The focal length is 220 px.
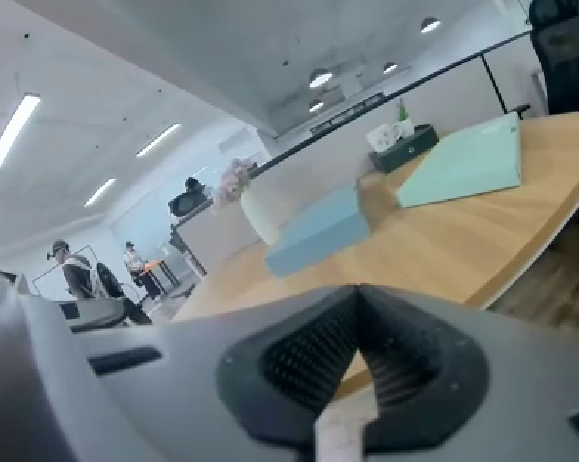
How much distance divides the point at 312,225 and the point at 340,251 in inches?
3.86

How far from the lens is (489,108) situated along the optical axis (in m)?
0.724

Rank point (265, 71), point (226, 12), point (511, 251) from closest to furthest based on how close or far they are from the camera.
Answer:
point (511, 251), point (226, 12), point (265, 71)

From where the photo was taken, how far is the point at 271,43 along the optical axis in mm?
3187

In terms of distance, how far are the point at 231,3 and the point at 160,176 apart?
393.1 cm

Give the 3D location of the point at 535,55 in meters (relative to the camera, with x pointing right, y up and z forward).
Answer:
(1.497, 1.049, 0.535)

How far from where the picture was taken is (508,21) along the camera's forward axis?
65.76 inches

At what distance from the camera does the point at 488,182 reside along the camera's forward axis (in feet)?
0.802

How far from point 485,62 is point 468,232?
4.029 ft

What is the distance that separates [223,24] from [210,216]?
3.240 metres

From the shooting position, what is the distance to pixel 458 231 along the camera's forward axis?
25.0 cm

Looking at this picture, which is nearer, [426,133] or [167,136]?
[426,133]

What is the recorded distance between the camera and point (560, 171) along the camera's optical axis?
0.153m

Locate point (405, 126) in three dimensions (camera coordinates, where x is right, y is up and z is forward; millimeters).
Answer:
(415, 379, 674)

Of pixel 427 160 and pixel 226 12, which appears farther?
pixel 226 12

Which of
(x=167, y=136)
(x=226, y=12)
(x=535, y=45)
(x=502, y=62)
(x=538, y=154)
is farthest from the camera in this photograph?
(x=167, y=136)

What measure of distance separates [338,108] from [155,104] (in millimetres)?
4630

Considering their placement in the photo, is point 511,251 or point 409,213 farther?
point 409,213

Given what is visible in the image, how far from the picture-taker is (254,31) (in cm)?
279.3

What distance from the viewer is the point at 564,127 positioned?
182mm

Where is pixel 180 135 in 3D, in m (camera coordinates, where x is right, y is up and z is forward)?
(-2.497, 1.958, 4.659)

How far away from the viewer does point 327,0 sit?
2.415 meters

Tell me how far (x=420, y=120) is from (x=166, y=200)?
218.11 inches
